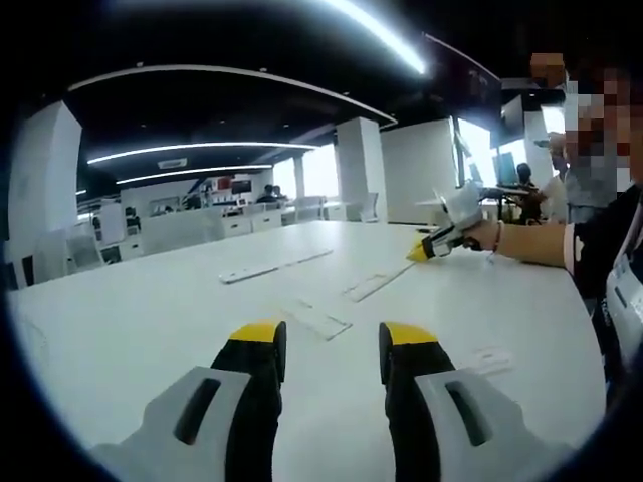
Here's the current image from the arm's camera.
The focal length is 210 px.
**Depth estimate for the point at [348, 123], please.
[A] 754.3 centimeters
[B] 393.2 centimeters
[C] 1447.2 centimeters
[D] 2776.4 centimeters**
B

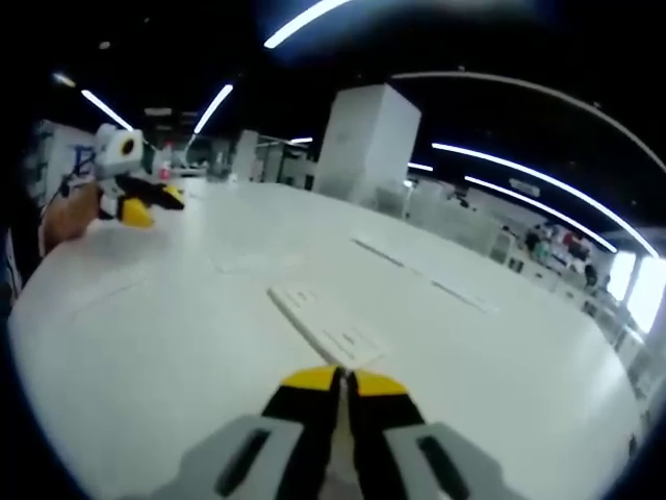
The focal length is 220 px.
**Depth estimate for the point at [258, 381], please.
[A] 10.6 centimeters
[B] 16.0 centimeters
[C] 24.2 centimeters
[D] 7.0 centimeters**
A

